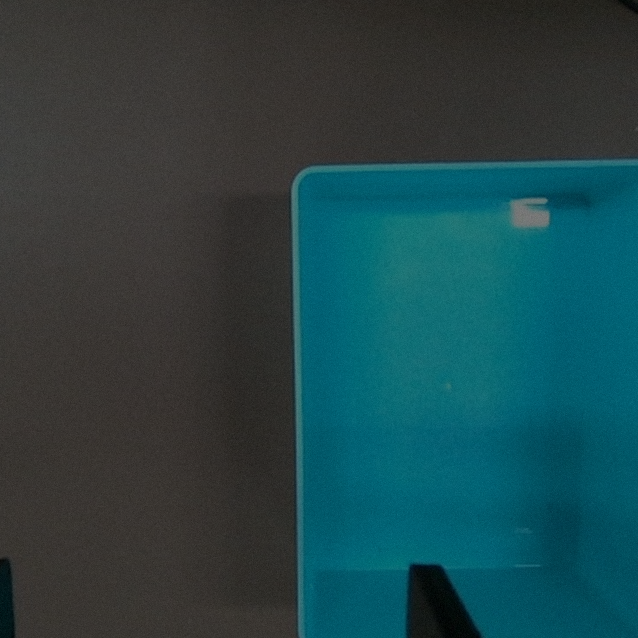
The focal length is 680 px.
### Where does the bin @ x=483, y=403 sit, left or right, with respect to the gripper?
Right, judging by the image.

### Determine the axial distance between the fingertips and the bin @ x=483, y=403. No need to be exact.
14 inches or so.

